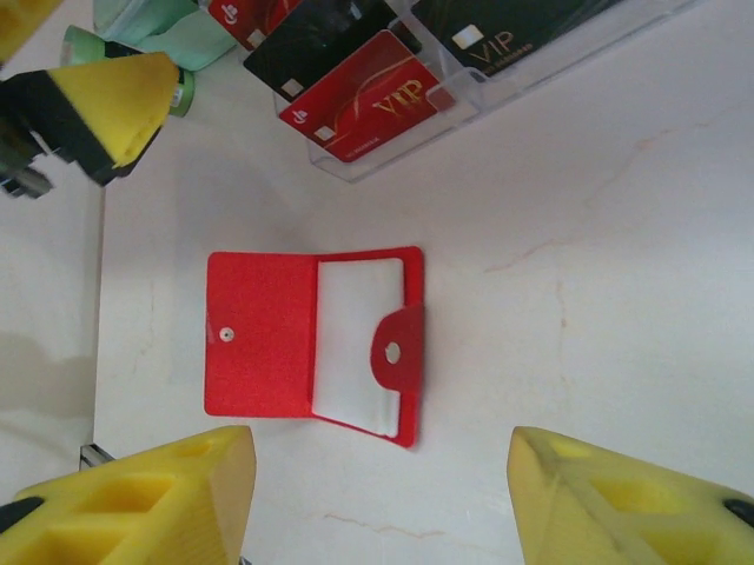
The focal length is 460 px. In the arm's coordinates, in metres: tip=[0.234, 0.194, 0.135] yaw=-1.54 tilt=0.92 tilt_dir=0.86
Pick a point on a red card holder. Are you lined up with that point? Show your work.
Red card holder: at (260, 376)
Spot straight below the gripper: (597, 390)
Error right in the picture: about -0.191 m
Error up in the picture: about -0.006 m (measured in the arm's xy plane; from this camera angle, the point appears above the landing spot)
Picture right, in the arm's axes = (cos(yaw), sin(yaw)) = (cos(-1.54), sin(-1.54)) = (0.031, -1.000)
Picture up, in the arm's axes = (-sin(yaw), cos(yaw)) = (1.000, 0.031)
Move = error right * picture right + error up * picture up = -0.191 * (0.031, -1.000) + (-0.006) * (1.000, 0.031) = (-0.012, 0.191) m
New position = tip + move = (0.234, 0.194) + (-0.012, 0.191) = (0.222, 0.385) m
Distance to move = sqrt((-0.012)^2 + 0.191^2) = 0.191 m
Lined up (within 0.02 m)? 0.191 >= 0.02, so no
